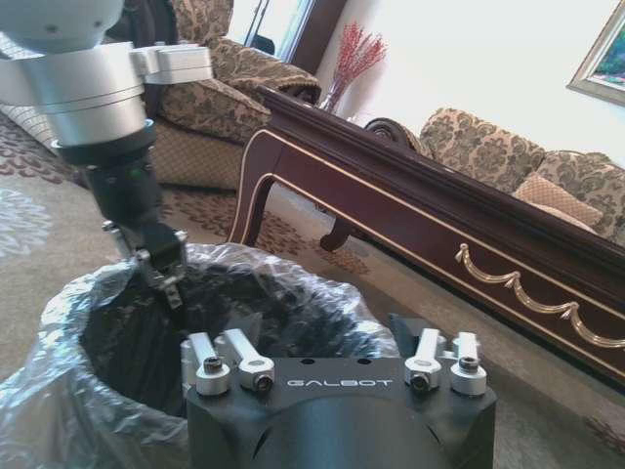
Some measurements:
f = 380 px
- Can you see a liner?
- Yes
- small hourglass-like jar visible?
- No
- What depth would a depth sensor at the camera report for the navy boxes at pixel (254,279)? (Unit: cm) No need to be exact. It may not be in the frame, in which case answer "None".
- None
